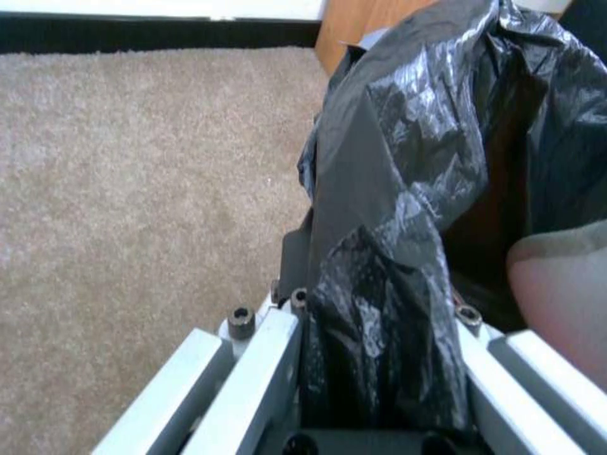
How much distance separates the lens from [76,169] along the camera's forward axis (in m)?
0.441

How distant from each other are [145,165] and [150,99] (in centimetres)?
11.7

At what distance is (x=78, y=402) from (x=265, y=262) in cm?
26.3

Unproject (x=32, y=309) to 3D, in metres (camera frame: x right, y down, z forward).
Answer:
(-0.310, 0.071, 0.349)

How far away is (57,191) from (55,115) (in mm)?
112

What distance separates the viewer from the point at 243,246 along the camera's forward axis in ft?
1.587

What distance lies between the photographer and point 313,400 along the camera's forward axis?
0.284 feet

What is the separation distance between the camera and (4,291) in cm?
34.7

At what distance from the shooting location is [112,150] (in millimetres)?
474

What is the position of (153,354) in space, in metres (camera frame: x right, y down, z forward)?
(-0.182, 0.117, 0.373)

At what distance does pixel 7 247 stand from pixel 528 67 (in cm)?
52.1

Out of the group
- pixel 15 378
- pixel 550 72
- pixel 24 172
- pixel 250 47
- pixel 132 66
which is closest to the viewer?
pixel 550 72

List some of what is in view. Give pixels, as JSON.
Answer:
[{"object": "black liner", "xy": [386, 303]}]

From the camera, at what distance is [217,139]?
55.9 centimetres

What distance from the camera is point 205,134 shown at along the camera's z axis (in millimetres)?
553

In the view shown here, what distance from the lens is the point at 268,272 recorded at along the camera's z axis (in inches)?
18.82

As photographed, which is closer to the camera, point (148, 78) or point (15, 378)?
point (15, 378)

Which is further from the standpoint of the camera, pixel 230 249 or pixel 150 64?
pixel 150 64
